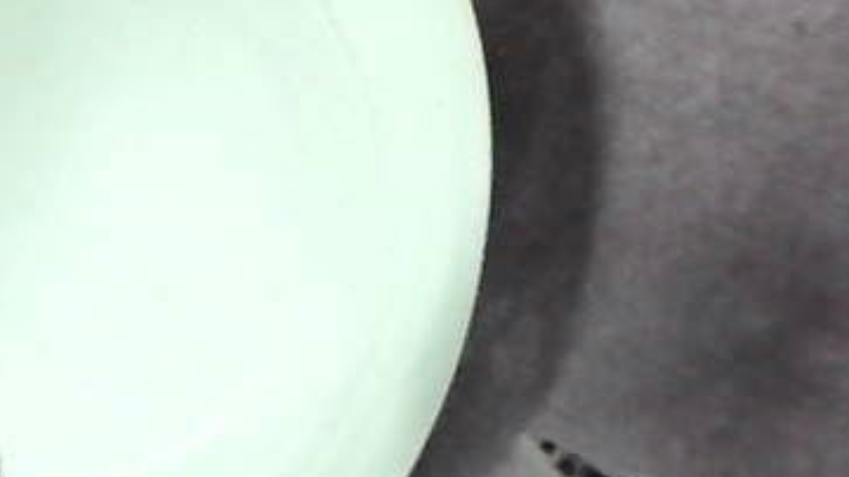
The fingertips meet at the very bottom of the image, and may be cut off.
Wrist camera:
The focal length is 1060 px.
| the pale green plate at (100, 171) left-right offset from the jaws | 1.6 inches left |
| gripper advance needed to reach the pale green plate | 4.3 inches |
